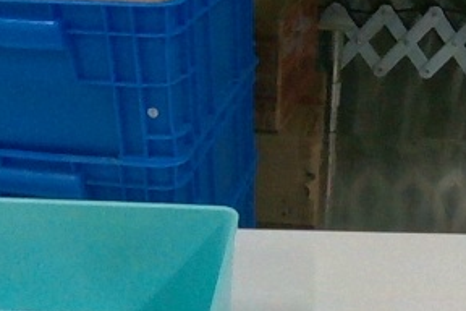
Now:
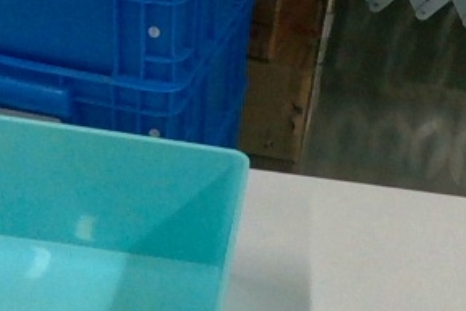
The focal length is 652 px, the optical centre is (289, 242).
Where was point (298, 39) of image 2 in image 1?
[304, 109]
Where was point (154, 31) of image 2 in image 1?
[153, 112]
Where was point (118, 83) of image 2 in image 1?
[125, 163]
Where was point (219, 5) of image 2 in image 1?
[216, 83]
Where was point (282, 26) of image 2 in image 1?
[286, 98]
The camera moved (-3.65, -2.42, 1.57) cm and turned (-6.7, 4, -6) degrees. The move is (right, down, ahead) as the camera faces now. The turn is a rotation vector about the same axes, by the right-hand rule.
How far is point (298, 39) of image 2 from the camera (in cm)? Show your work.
Same point in image 1: (304, 109)
Lens distortion: small
Without the rotation = (304, 109) rotated by (6.7, -4, 6) degrees = (277, 27)
Parallax in x = 277 - 298 = -21 px
Pixels from centre = 277 - 289 = -12 px
Depth = (focal length * move right - pixels from centre * move ahead) / parallax = (652 * (-3.65) - (-12) * 1.57) / (-21) = (-2379.8 - (-18.84)) / (-21) = -2360.96 / (-21) = 112.4 cm
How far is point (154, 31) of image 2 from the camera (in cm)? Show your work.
Same point in image 1: (153, 112)
Lens distortion: small
Without the rotation = (153, 112) rotated by (6.7, -4, 6) degrees = (119, 11)
Parallax in x = 119 - 154 = -35 px
Pixels from centre = 119 - 289 = -170 px
Depth = (focal length * move right - pixels from centre * move ahead) / parallax = (652 * (-3.65) - (-170) * 1.57) / (-35) = (-2379.8 - (-266.9)) / (-35) = -2112.9 / (-35) = 60.4 cm
